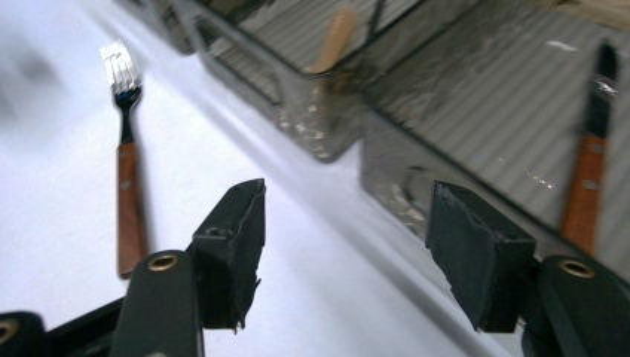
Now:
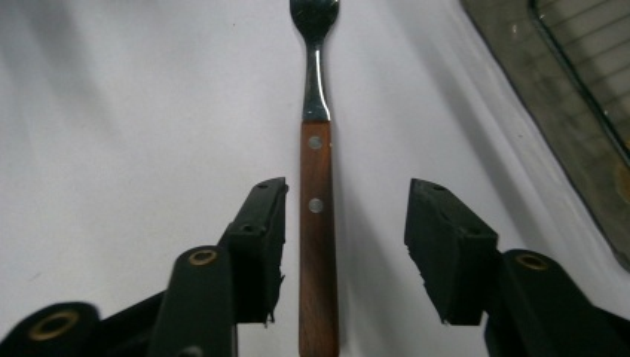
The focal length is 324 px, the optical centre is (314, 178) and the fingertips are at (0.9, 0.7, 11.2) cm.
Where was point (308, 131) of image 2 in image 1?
[120, 150]
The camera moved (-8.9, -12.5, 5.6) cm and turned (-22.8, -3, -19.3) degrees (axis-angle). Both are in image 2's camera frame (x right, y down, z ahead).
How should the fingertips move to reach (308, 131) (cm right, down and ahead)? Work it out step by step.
Match in image 1: (120, 150)
Lens distortion: small
Corrected for the turn = (120, 150) rotated by (22.8, 3, 19.3) degrees = (158, -60)
Shift in y = -60 - 131 = -191 px
Pixels from centre = -60 - 178 = -238 px
Depth = (focal length × move down - pixels from centre × move ahead) / shift = (324 × (-12.5) - (-238) × 5.6) / (-191) = (-4050 - (-1332.8)) / (-191) = -2717.2 / (-191) = 14.2 cm
Right of the camera = (x - centre x) × depth / focal length = (308 - 314) × 14.2 / 324 = -0.3 cm
Down from the camera = (y - centre y) × depth / focal length = (131 - 178) × 14.2 / 324 = -2.1 cm
Offset = (right, down, depth) - fingertips = (-0.3, -2.1, 14.2) - (0.9, 0.7, 11.2) = (-1.2, -2.8, 3.0) cm
Between the fingers? no
